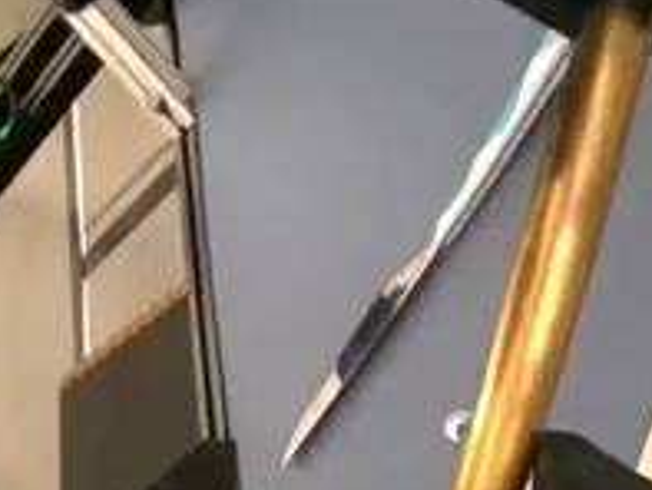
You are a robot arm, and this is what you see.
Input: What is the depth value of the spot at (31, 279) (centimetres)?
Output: 255.1
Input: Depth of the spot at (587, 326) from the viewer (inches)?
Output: 12.7
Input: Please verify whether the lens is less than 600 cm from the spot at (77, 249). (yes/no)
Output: Yes.
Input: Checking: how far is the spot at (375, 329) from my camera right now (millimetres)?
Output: 398
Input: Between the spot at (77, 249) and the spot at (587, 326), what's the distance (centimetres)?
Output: 219.6
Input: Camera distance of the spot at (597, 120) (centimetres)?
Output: 11.3
